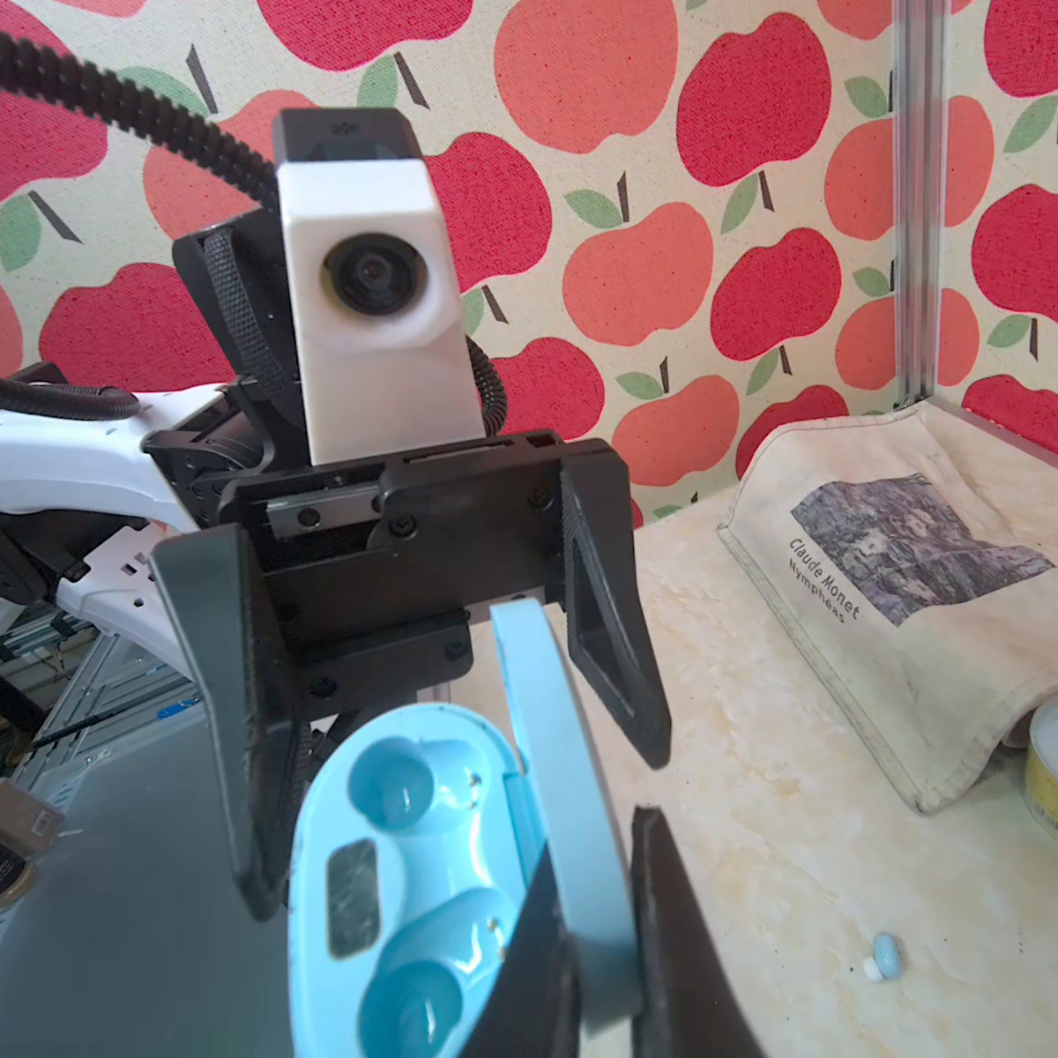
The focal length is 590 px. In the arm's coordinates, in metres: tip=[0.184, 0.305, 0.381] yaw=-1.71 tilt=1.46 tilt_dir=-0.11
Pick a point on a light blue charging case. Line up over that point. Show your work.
Light blue charging case: pixel (422, 923)
Spot straight below the gripper: (604, 847)
Error right in the image ≈ -0.024 m
Error up in the image ≈ -0.013 m
Image right, in the arm's axes = (cos(yaw), sin(yaw)) = (cos(-1.71), sin(-1.71)) = (-0.139, -0.990)
Image up, in the arm's axes = (-sin(yaw), cos(yaw)) = (0.990, -0.139)
Move = error right · image right + error up · image up = -0.024 · (-0.139, -0.990) + (-0.013) · (0.990, -0.139) = (-0.010, 0.026) m
New position = tip + move = (0.184, 0.305) + (-0.010, 0.026) = (0.174, 0.331) m
Distance to move = √((-0.010)² + 0.026²) = 0.028 m
Lined up before the move (within 0.02 m)? 0.028 ≥ 0.02, so no
